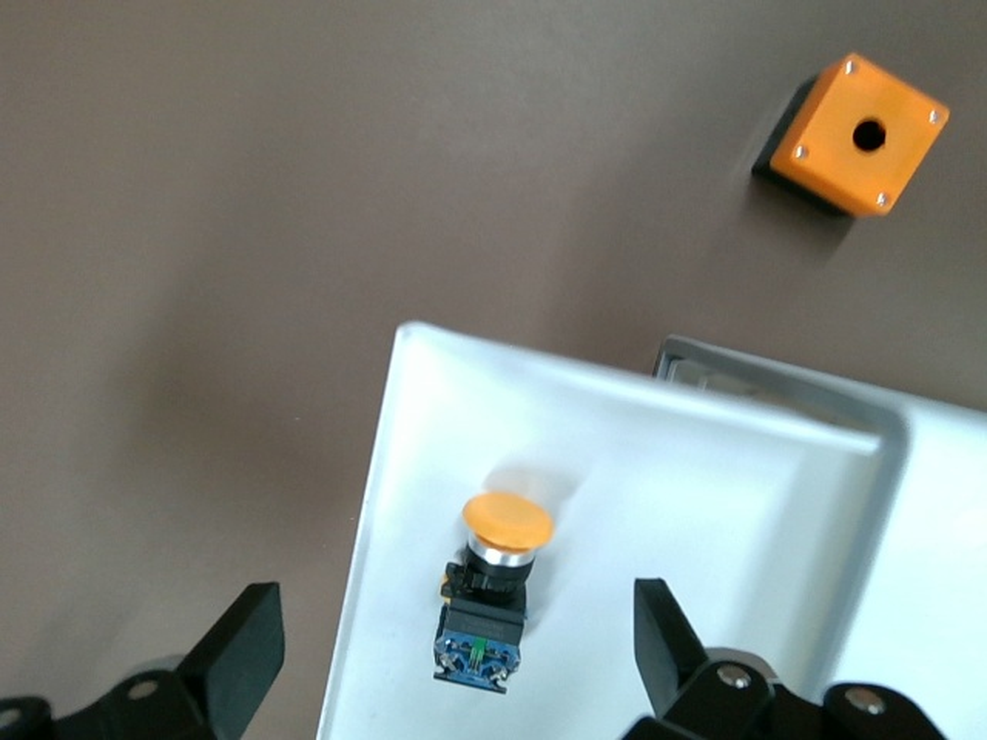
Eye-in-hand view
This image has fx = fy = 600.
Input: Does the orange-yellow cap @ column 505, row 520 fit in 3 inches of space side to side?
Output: yes
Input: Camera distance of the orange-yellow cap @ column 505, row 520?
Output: 24.6 centimetres from the camera.
